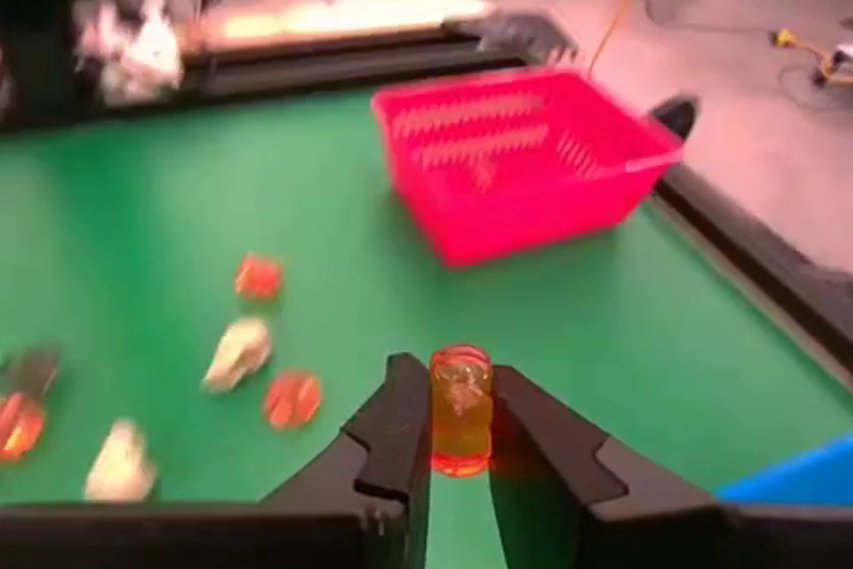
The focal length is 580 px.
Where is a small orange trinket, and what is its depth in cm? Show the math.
Position in the image: (461, 413)
Edges: (461, 345), (463, 477)
Apparent size = √((463 − 461)² + (477 − 345)²) = 132 px
True size ≈ 2.2 cm
Distance = focal length × true size ÷ apparent size = 580 × 2.2 ÷ 132 = 9.7 cm
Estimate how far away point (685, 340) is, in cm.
30.9
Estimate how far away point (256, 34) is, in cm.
48.3
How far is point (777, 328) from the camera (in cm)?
31.7
